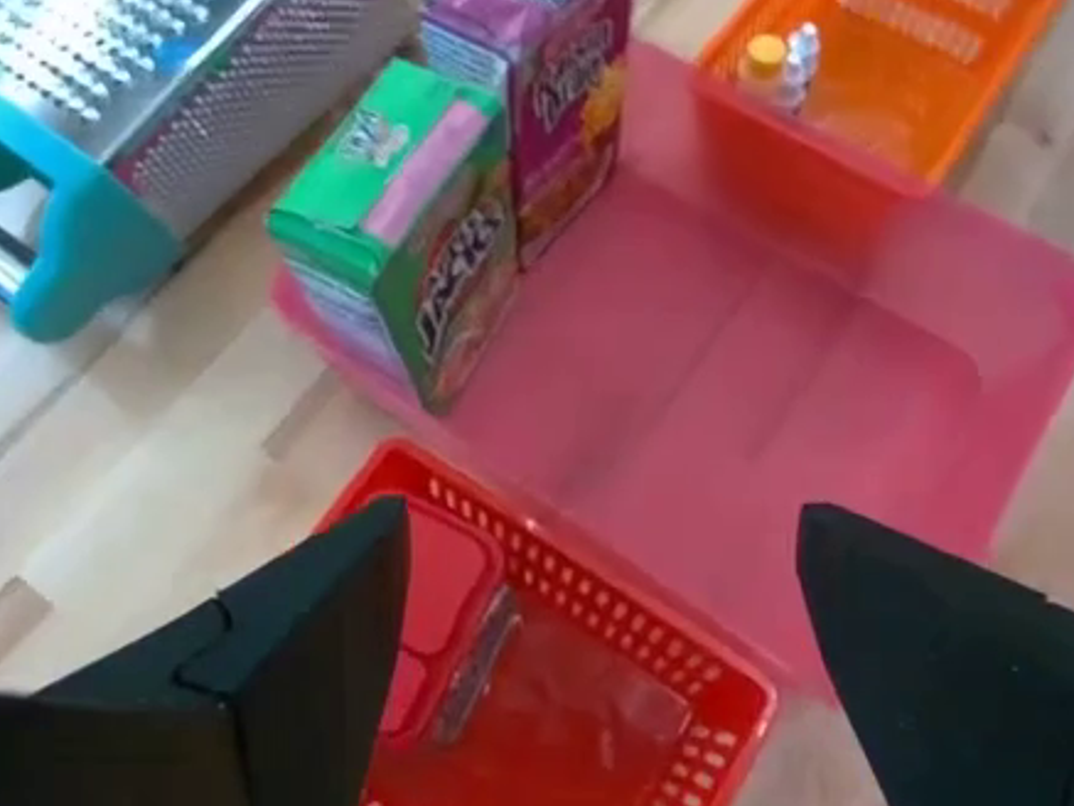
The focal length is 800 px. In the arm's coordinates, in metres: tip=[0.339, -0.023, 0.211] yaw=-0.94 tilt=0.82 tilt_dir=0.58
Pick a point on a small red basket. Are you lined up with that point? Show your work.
Small red basket: pixel (551, 679)
Going straight down, the gripper lands at: (535, 697)
Gap right in the image ≈ 0.007 m
Gap up in the image ≈ 0.006 m
Image right, in the arm's axes = (cos(yaw), sin(yaw)) = (cos(-0.94), sin(-0.94)) = (0.590, -0.808)
Image up, in the arm's axes = (-sin(yaw), cos(yaw)) = (0.808, 0.590)
Move = gap right × image right + gap up × image up = 0.007 × (0.590, -0.808) + 0.006 × (0.808, 0.590) = (0.009, -0.002) m
Goal = tip + move = (0.339, -0.023) + (0.009, -0.002) = (0.348, -0.025) m
Distance to move = √(0.009² + (-0.002)²) = 0.009 m
Lined up (within 0.02 m)? 0.009 < 0.02, so yes
